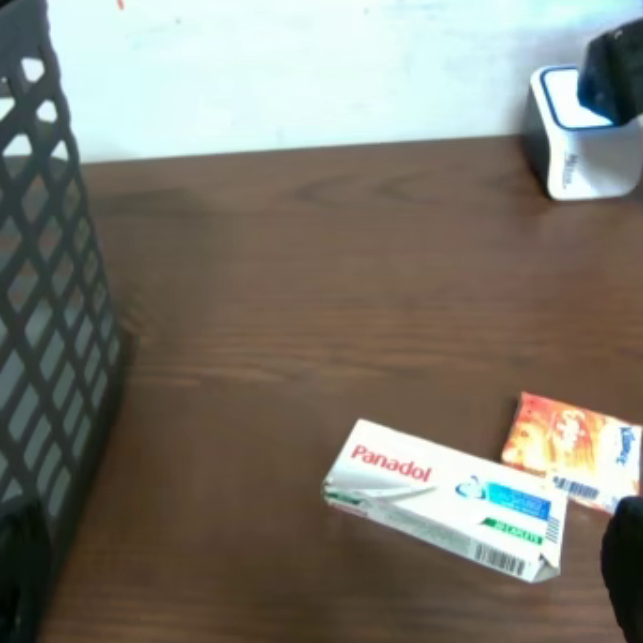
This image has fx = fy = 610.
1. If the camera pans steadily, which direction, right or left, keeps the packet @ x=572, y=445 in view the longest?
Right
2. Sweeping your eyes across from the left edge, would the white cube scanner @ x=585, y=152 be seen before or after the midpoint?
After
